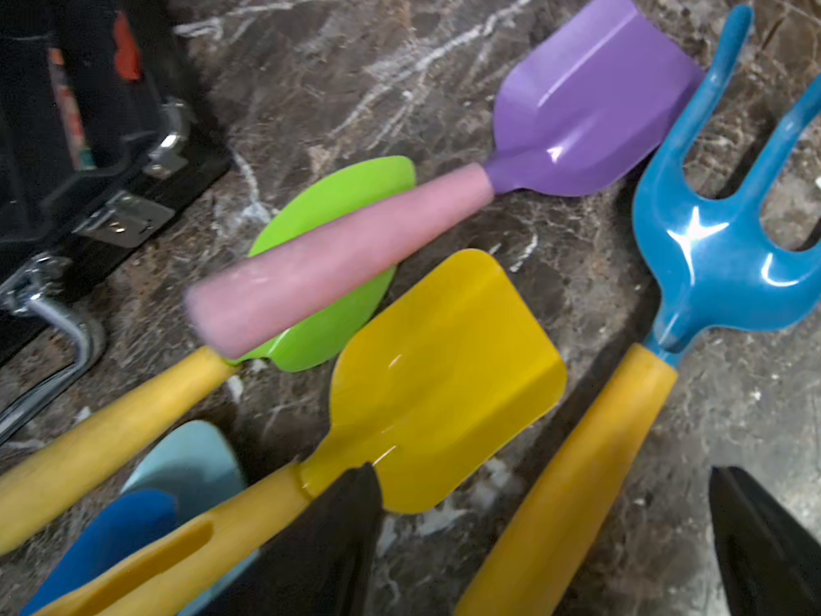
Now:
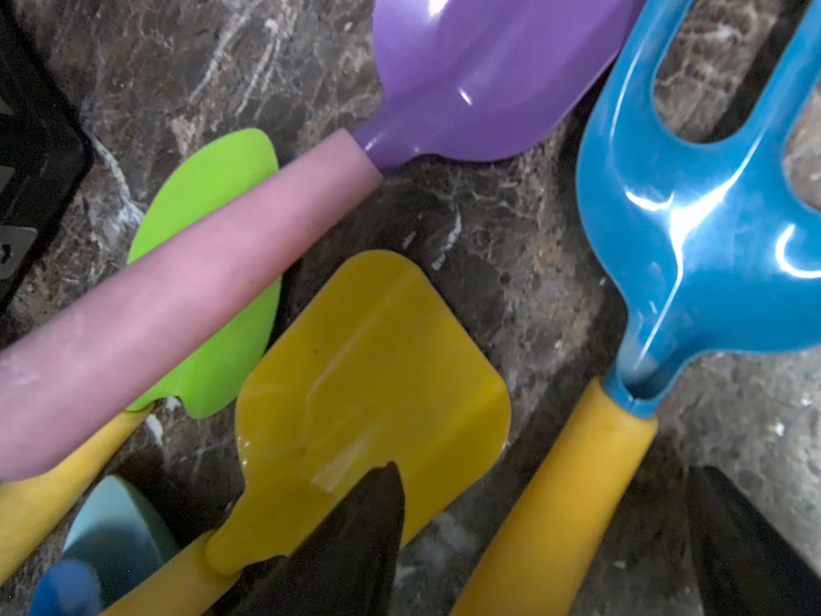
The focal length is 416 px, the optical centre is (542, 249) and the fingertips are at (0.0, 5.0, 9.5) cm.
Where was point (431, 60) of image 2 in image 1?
[531, 131]
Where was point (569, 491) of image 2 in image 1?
[617, 415]
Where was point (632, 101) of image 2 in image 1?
[669, 170]
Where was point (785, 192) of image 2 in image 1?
[761, 235]
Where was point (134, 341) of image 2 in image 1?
[330, 270]
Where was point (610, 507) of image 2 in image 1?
[645, 427]
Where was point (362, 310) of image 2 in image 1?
[456, 292]
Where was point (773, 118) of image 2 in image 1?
[753, 190]
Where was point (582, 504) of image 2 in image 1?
[626, 424]
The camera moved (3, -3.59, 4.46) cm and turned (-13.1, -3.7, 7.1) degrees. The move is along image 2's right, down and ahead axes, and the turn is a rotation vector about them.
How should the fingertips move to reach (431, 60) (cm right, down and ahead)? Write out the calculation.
In image 1: (531, 131)
Lens distortion: small
With the camera's turn undone = (531, 131) rotated by (13.1, 3.7, -7.1) degrees = (536, 20)
Disparity in x = 536 - 431 = 105 px
Pixels from centre = 536 - 542 = -6 px
Depth = (focal length × move right - pixels from centre × move ahead) / disparity = (416 × 3 - (-6) × 4.46) / 105 = (1248 - (-26.76)) / 105 = 1274.76 / 105 = 12.1 cm
Right of the camera ≈ -3.2 cm
Down from the camera ≈ -5.2 cm
From the fingertips = (right, down, depth) - fingertips = (-3.2, -5.2, 12.1) - (0.0, 5.0, 9.5) = (-3.2, -10.2, 2.6) cm
Would closing now pinch that exact spot? no
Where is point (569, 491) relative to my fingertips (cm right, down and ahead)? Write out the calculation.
In image 1: (617, 415)
Lens distortion: small
With the camera's turn undone = (617, 415) rotated by (13.1, 3.7, -7.1) degrees = (653, 303)
Disparity in y = 303 - 491 = -188 px
Pixels from centre = 303 - 249 = 54 px
Depth = (focal length × move down - pixels from centre × move ahead) / disparity = (416 × (-3.59) - 54 × 4.46) / (-188) = (-1493.44 - 240.84) / (-188) = -1734.28 / (-188) = 9.2 cm
Right of the camera ≈ 0.6 cm
Down from the camera ≈ 5.0 cm
From the fingertips = (right, down, depth) - fingertips = (0.6, 5.0, 9.2) - (0.0, 5.0, 9.5) = (0.6, 0.0, -0.3) cm
Would closing now pinch that exact spot? yes
